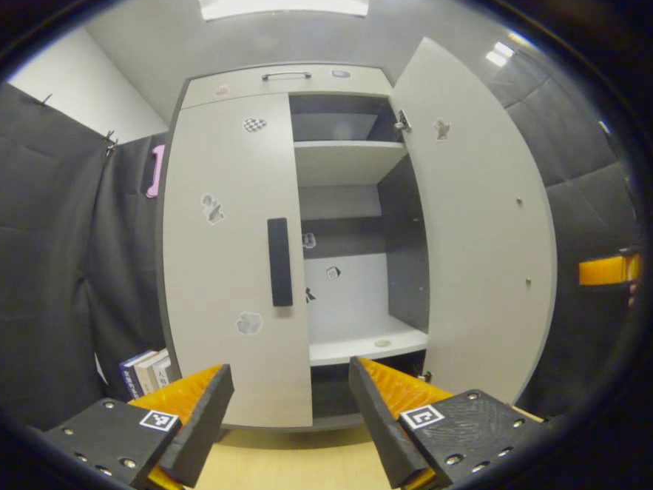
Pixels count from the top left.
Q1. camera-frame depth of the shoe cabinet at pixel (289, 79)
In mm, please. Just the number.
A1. 444

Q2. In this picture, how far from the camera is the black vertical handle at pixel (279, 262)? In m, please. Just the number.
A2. 0.355

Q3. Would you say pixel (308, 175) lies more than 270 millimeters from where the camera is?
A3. yes

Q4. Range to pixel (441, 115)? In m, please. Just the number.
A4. 0.318

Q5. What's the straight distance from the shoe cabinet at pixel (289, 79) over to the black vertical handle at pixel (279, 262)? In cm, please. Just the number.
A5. 50.2

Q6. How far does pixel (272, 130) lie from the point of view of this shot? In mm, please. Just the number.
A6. 417

